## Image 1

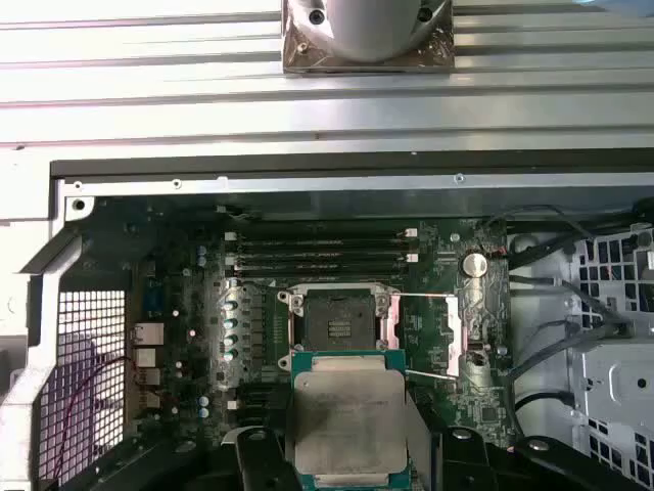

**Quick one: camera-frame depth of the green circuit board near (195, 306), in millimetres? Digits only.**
343

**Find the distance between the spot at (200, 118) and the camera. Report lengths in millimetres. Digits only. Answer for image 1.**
381

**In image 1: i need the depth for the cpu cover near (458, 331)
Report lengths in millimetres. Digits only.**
289

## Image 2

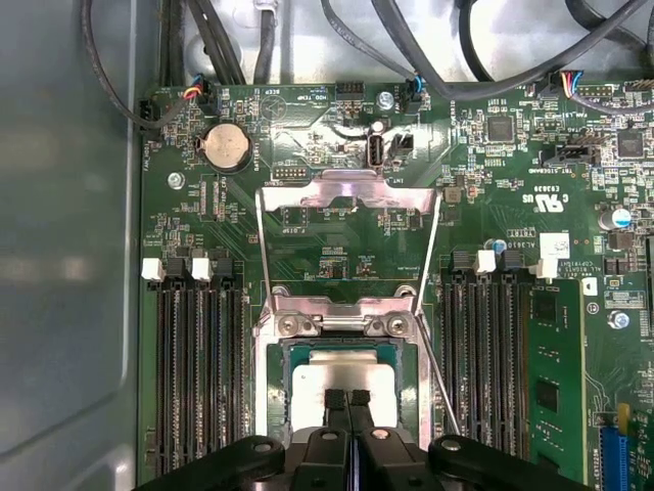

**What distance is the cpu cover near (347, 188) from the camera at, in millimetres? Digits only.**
176

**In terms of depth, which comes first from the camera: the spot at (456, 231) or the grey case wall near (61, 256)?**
grey case wall near (61, 256)

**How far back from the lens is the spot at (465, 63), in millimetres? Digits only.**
196

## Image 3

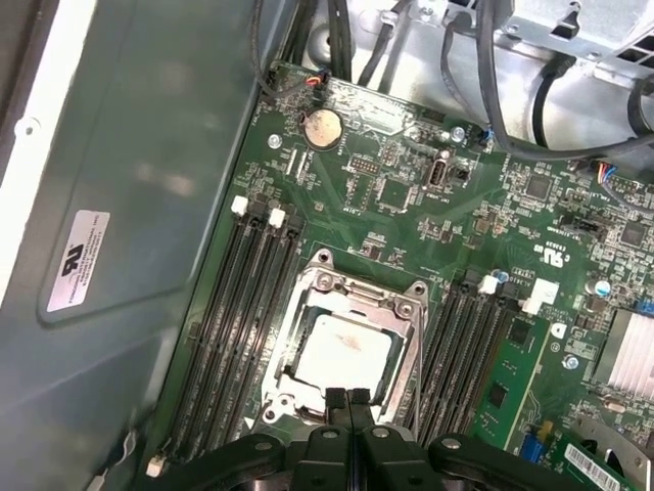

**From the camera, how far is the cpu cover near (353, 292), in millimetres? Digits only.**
220

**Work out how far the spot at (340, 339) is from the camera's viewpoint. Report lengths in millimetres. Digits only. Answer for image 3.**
218

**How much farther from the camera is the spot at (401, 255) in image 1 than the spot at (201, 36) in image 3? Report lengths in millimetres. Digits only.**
195

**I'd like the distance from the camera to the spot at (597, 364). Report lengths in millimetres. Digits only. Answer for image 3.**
223

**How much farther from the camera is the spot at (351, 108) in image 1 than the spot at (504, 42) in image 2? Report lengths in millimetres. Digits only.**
181

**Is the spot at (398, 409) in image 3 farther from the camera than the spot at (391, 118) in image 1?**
nope

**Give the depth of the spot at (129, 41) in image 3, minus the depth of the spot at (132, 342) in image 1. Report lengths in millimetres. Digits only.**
-208

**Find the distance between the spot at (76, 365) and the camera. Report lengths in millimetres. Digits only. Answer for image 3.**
136

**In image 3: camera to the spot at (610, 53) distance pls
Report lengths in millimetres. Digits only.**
144

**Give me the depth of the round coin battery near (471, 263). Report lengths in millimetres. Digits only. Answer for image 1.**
336

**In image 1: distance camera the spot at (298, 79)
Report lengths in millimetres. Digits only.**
381

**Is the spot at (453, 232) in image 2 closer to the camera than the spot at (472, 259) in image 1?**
yep

